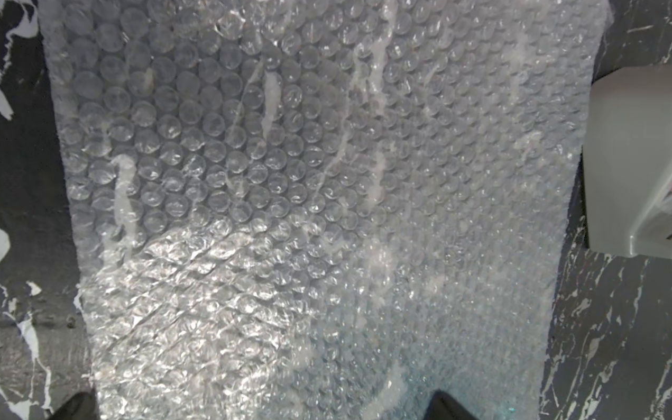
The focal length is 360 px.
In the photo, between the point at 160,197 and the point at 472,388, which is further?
the point at 472,388

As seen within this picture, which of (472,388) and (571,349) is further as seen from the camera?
(571,349)

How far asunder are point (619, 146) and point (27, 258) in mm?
339

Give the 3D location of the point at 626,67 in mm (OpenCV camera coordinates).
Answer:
(187, -89, 283)

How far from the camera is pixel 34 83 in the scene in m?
0.108

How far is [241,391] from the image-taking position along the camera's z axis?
0.175 metres

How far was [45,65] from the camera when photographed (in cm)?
10.9

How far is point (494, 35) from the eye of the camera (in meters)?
0.217

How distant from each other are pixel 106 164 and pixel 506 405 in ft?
1.039

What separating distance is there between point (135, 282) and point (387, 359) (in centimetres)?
15.3

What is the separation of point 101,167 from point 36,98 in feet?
0.103

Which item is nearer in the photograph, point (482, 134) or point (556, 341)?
point (482, 134)

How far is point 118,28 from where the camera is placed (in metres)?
0.119

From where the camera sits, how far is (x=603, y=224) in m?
0.291

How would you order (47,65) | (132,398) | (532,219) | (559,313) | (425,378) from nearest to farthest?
(47,65)
(132,398)
(425,378)
(532,219)
(559,313)

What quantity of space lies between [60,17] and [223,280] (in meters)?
0.117

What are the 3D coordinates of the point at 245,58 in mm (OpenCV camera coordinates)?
(-40, -61, 147)

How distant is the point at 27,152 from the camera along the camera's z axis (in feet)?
0.363

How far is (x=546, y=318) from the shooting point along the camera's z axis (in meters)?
0.304

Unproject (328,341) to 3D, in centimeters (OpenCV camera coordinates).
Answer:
(-0.6, 6.7, 19.7)

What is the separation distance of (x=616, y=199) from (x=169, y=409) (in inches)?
11.93

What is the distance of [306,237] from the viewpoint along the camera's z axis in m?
0.179

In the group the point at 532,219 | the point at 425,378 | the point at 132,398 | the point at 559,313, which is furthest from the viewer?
the point at 559,313
